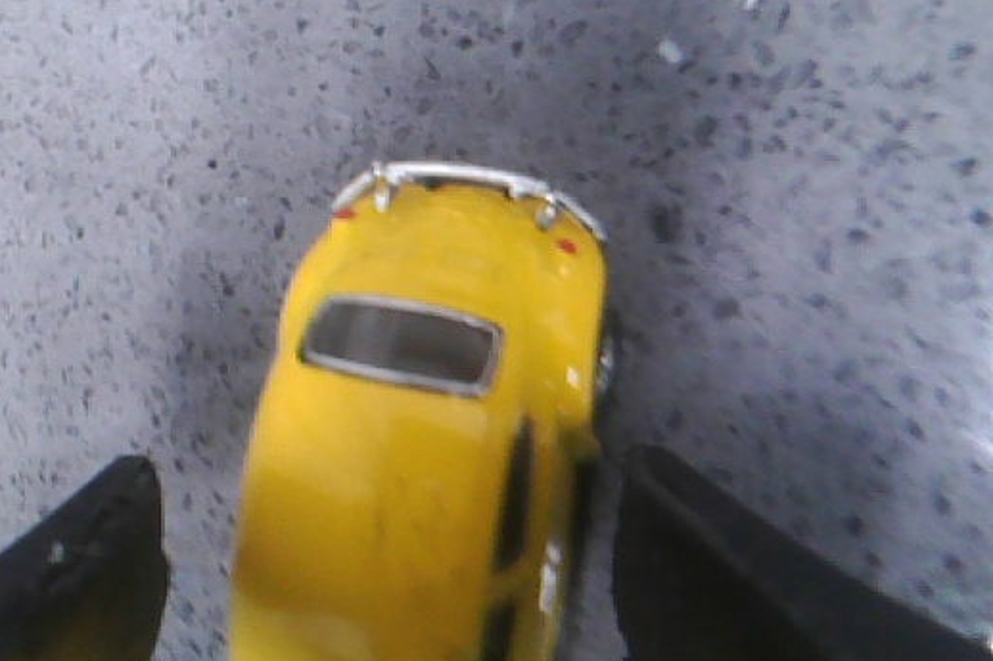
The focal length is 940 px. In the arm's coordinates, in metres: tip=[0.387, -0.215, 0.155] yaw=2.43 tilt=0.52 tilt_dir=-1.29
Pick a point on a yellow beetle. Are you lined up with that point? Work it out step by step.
Yellow beetle: pixel (445, 359)
Spot straight below the gripper: (377, 565)
Offset right in the picture ≈ 0.008 m
Offset up in the picture ≈ 0.026 m
Picture right, in the arm's axes = (cos(yaw), sin(yaw)) = (cos(2.43), sin(2.43)) = (-0.757, 0.653)
Picture up, in the arm's axes = (-sin(yaw), cos(yaw)) = (-0.653, -0.757)
Move = offset right × picture right + offset up × picture up = 0.008 × (-0.757, 0.653) + 0.026 × (-0.653, -0.757) = (-0.023, -0.014) m
New position = tip + move = (0.387, -0.215) + (-0.023, -0.014) = (0.364, -0.229) m
Distance to move = √((-0.023)² + (-0.014)²) = 0.027 m
Lined up (within 0.02 m)? 0.027 ≥ 0.02, so no
